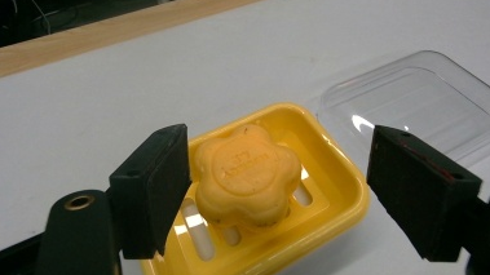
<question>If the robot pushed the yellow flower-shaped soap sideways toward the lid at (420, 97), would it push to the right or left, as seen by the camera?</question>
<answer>right</answer>
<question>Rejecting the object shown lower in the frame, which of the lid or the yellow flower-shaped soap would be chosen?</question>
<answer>the lid</answer>
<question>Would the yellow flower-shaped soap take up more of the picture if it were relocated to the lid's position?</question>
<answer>no</answer>
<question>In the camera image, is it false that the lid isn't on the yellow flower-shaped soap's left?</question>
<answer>no</answer>
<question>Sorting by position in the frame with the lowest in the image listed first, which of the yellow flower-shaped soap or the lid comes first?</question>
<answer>the yellow flower-shaped soap</answer>
